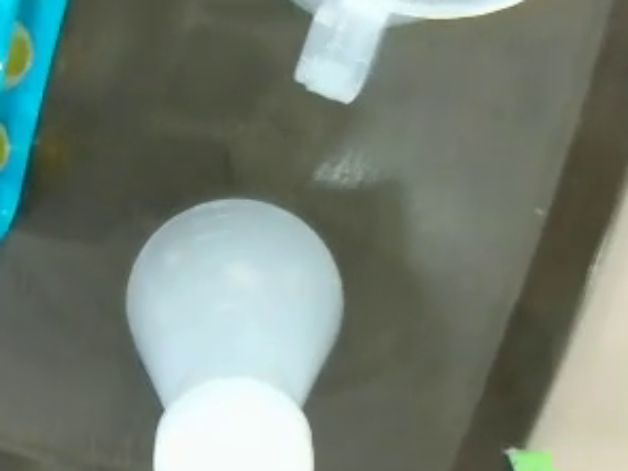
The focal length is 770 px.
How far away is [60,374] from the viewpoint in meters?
0.31

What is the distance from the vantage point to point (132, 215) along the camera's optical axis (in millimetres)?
298

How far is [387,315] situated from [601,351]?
0.350 ft

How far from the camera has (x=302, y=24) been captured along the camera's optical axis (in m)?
0.29

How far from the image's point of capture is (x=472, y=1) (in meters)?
0.18

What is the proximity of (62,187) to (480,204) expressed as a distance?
6.62 inches

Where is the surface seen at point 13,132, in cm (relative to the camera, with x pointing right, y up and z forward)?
(-10.7, 3.8, 26.0)

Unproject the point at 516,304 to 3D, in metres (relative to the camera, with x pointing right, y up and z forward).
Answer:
(0.087, -0.029, 0.322)

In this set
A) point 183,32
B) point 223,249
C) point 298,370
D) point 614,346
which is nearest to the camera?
point 298,370

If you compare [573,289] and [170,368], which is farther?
[573,289]

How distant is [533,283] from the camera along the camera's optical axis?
1.041 feet

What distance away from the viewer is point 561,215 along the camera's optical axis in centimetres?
31.0

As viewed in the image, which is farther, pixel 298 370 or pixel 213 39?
pixel 213 39

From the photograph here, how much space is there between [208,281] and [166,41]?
0.10 m

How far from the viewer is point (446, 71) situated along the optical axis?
0.30 meters

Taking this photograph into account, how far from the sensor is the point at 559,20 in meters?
0.30

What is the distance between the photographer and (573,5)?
29.6cm

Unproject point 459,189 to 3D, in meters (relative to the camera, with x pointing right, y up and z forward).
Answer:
(0.059, 0.019, 0.309)

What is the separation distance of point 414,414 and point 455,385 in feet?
0.07

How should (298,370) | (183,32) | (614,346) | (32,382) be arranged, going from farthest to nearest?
1. (614,346)
2. (32,382)
3. (183,32)
4. (298,370)

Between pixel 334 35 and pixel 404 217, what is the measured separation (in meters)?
0.13

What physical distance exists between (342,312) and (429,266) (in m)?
0.04

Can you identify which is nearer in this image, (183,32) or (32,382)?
(183,32)
